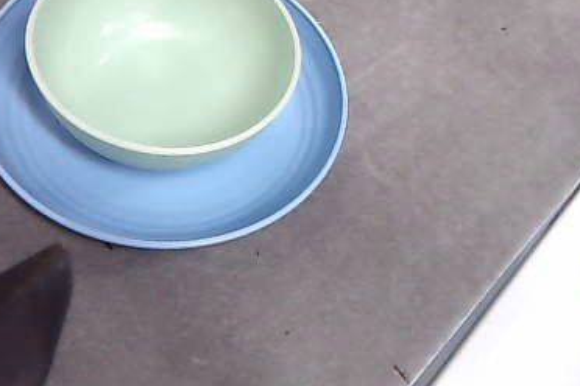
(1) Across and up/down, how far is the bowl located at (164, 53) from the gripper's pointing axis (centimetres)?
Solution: left 10.5, down 5.8
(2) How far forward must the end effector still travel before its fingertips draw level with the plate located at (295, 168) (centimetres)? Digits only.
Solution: 25.6
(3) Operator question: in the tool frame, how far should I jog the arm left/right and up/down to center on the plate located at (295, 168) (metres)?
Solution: left 0.024, down 0.111
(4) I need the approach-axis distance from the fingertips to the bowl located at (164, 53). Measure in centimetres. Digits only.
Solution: 30.6
